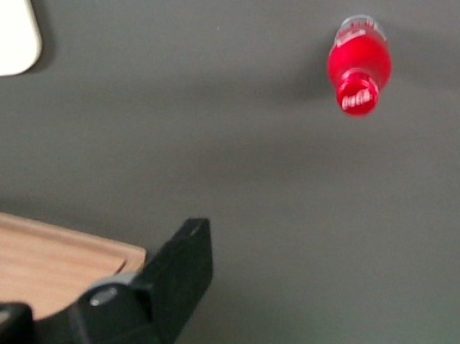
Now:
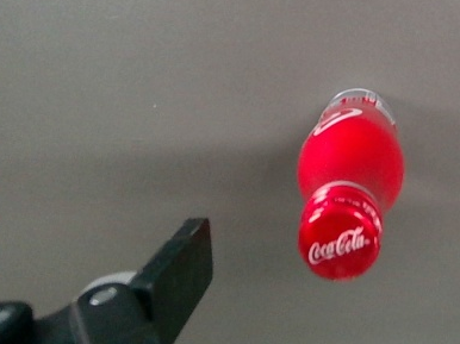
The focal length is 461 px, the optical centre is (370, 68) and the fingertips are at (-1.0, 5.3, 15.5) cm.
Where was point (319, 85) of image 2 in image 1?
[333, 14]
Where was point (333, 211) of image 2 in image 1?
[352, 83]
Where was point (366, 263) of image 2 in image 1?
[370, 107]
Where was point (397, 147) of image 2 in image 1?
[387, 53]
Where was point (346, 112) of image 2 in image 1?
[355, 31]
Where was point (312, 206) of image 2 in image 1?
[342, 81]
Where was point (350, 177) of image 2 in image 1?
[360, 68]
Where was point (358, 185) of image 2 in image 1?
[365, 70]
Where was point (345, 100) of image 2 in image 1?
[352, 24]
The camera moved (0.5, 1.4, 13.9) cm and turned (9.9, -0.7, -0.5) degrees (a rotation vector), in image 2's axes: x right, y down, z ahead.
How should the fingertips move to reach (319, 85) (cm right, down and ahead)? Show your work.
Match in image 1: (333, 14)
Lens distortion: small
With the camera's turn undone = (333, 14) rotated by (-9.9, 0.7, 0.5) degrees = (339, 94)
Disparity in x = 339 − 319 = 20 px
Pixels from centre = 339 − 370 = -31 px
Depth = (focal length × move right − pixels from centre × move ahead) ÷ disparity = (461 × 0.5 − (-31) × 13.9) ÷ 20 = (230.5 − (-430.9)) ÷ 20 = 661.4 ÷ 20 = 33.1 cm
Right of the camera = (x − centre x) × depth ÷ focal length = (319 − 370) × 33.1 ÷ 461 = -3.7 cm
Down from the camera = (y − centre y) × depth ÷ focal length = (85 − 68) × 33.1 ÷ 461 = 1.2 cm
From the fingertips = (right, down, depth) − fingertips = (-3.7, 1.2, 33.1) − (-1.0, 5.3, 15.5) = (-2.7, -4.1, 17.6) cm
Is that point where the fingertips would close? no
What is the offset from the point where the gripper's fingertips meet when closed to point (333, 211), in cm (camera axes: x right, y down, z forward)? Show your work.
Match in image 1: (352, 83)
Lens distortion: small
With the camera's turn undone = (352, 83) rotated by (-9.9, 0.7, 0.5) degrees = (357, 164)
Disparity in y = 164 − 211 = -47 px
Pixels from centre = 164 − 68 = 96 px
Depth = (focal length × move down − pixels from centre × move ahead) ÷ disparity = (461 × 1.4 − 96 × 13.9) ÷ (-47) = (645.4 − 1334.4) ÷ (-47) = -689 ÷ (-47) = 14.7 cm
Right of the camera = (x − centre x) × depth ÷ focal length = (333 − 370) × 14.7 ÷ 461 = -1.2 cm
Down from the camera = (y − centre y) × depth ÷ focal length = (211 − 68) × 14.7 ÷ 461 = 4.6 cm
From the fingertips = (right, down, depth) − fingertips = (-1.2, 4.6, 14.7) − (-1.0, 5.3, 15.5) = (-0.2, -0.7, -0.8) cm
Is that point where the fingertips would close? yes
